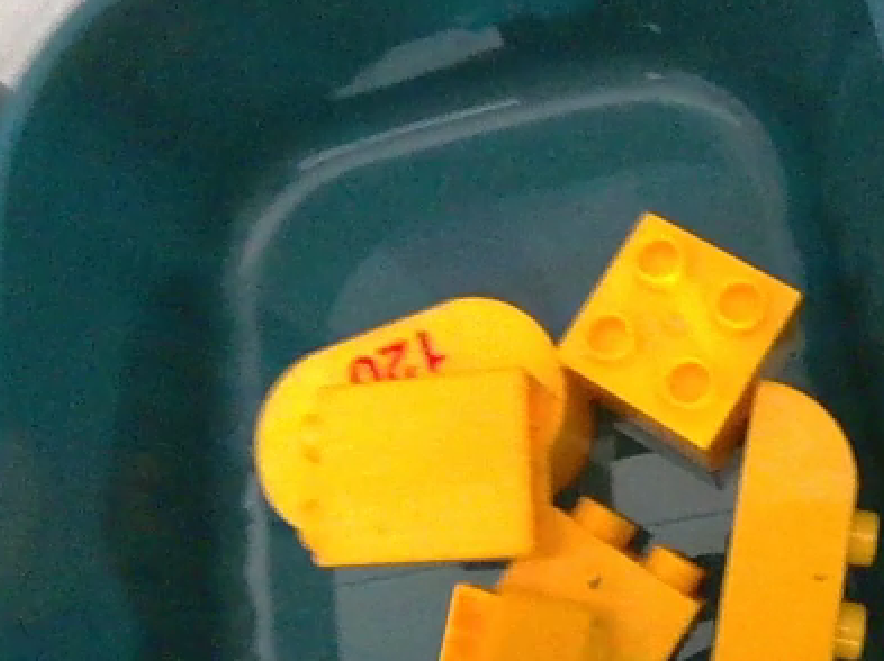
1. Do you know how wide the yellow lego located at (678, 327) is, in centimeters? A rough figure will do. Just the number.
3
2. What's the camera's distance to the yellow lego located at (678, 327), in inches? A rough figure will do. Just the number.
6
